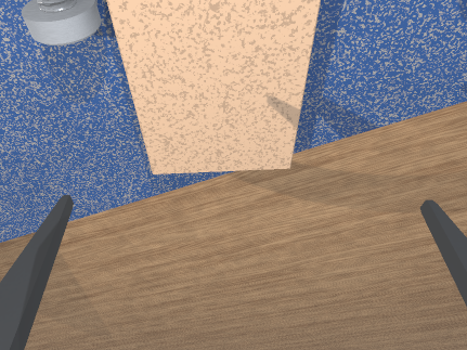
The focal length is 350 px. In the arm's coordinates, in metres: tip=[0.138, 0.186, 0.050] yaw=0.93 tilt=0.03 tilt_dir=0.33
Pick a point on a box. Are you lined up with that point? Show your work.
Box: pixel (216, 26)
Spot straight below the gripper: (227, 23)
Error right in the image ≈ -0.006 m
Error up in the image ≈ -0.002 m
Image right, in the arm's axes = (cos(yaw), sin(yaw)) = (cos(0.93), sin(0.93)) = (0.598, 0.802)
Image up, in the arm's axes = (-sin(yaw), cos(yaw)) = (-0.802, 0.598)
Move = error right · image right + error up · image up = -0.006 · (0.598, 0.802) + (-0.002) · (-0.802, 0.598) = (-0.002, -0.006) m
Target = tip + move = (0.138, 0.186) + (-0.002, -0.006) = (0.136, 0.180) m
Length of the move = √((-0.002)² + (-0.006)²) = 0.006 m
Lined up (within 0.02 m)? 0.006 < 0.02, so yes
